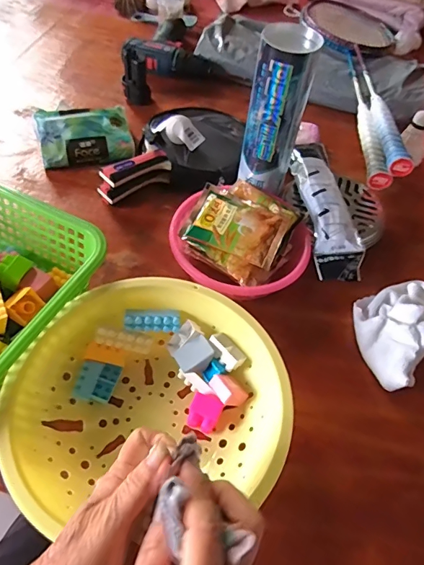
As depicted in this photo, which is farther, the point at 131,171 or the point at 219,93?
the point at 219,93

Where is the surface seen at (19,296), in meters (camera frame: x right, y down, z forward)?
(-0.205, 0.015, 0.458)

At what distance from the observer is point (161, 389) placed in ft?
1.487

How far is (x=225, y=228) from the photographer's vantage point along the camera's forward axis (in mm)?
510

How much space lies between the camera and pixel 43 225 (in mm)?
503

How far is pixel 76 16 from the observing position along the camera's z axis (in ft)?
3.089

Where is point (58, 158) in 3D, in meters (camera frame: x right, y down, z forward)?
(-0.223, -0.181, 0.626)

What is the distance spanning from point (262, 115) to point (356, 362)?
306mm

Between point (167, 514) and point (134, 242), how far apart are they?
15.05 inches

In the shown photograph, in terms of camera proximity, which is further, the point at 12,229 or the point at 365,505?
the point at 12,229

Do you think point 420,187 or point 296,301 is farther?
point 420,187

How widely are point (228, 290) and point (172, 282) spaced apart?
0.248 ft

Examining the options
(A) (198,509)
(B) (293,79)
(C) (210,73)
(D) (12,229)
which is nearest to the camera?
(A) (198,509)

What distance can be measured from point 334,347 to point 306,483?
14.8 cm

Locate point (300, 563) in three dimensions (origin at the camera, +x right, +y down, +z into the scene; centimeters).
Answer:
(7.7, 24.4, 37.2)

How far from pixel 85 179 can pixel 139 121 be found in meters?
0.183

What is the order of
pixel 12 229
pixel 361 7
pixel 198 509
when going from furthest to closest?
1. pixel 361 7
2. pixel 12 229
3. pixel 198 509

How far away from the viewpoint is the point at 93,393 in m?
0.436

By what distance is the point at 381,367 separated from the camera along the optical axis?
0.473 m

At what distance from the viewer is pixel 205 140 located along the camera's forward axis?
0.619 meters

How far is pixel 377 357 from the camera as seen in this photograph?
1.574 ft

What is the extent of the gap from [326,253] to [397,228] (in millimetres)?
154

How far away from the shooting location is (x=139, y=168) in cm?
59.3
